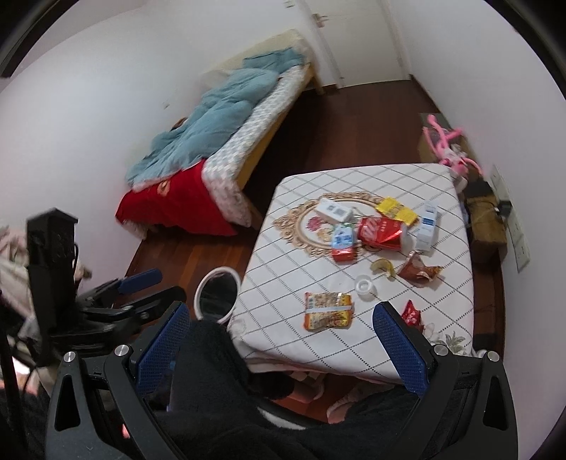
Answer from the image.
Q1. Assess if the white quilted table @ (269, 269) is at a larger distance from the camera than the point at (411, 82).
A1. No.

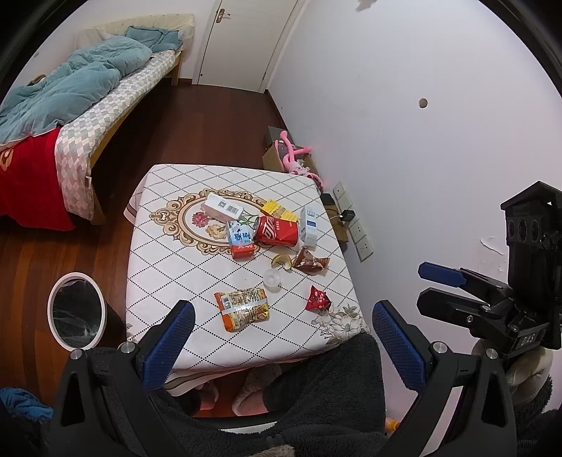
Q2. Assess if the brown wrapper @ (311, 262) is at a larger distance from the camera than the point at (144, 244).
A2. Yes.

